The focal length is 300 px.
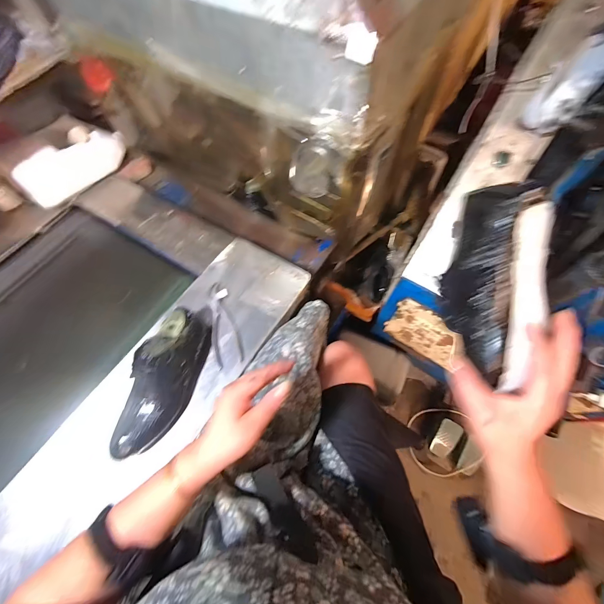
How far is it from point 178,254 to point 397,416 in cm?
110.2

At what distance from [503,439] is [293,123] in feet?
1.785

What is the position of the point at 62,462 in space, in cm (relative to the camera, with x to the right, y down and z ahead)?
(-43.6, 28.9, 56.0)

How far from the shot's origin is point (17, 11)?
0.637 metres

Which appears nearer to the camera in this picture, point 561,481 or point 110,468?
point 110,468

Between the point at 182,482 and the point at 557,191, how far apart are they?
0.835 m

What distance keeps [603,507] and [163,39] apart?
1742 millimetres

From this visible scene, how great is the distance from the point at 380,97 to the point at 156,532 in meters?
0.609

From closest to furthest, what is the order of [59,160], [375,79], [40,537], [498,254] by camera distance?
[498,254]
[375,79]
[40,537]
[59,160]

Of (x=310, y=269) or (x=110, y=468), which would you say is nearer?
(x=110, y=468)

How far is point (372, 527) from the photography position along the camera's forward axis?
0.444m

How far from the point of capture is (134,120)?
78.9cm

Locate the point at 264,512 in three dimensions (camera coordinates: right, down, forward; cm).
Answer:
(-4.5, 25.5, 37.3)

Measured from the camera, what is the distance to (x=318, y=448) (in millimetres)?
549

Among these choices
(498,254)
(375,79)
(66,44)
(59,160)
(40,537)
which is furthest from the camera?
(59,160)

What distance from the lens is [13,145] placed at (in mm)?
817

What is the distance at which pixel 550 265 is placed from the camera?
2.492ft

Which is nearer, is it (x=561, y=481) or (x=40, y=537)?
(x=40, y=537)

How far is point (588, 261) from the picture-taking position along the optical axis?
1.937 ft

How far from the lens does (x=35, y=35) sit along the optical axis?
65.6 centimetres

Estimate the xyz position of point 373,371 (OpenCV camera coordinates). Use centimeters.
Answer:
(27.2, 26.0, 113.0)

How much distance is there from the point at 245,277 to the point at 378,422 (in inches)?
16.30

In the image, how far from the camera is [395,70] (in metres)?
0.420
